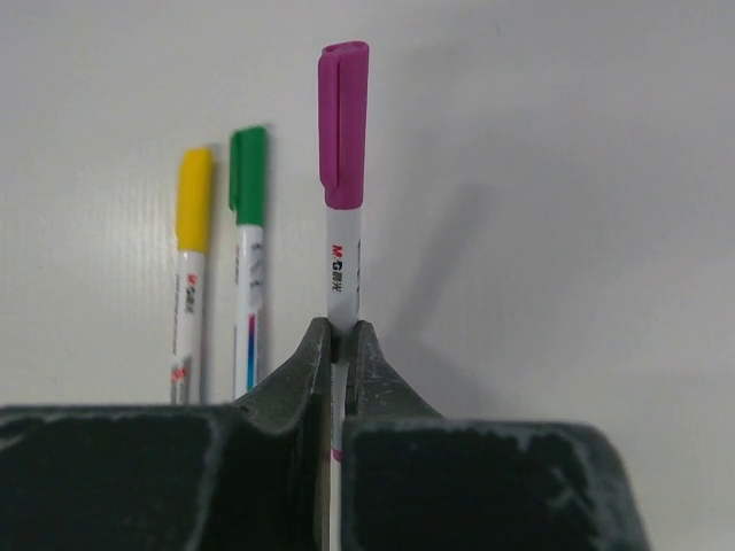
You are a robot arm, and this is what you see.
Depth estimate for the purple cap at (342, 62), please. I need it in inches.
4.1
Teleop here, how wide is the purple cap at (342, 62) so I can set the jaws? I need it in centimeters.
1.2
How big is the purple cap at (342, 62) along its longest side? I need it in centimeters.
4.0
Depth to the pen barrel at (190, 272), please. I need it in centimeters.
17.6
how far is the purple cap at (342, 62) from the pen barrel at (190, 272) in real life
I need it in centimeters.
10.7
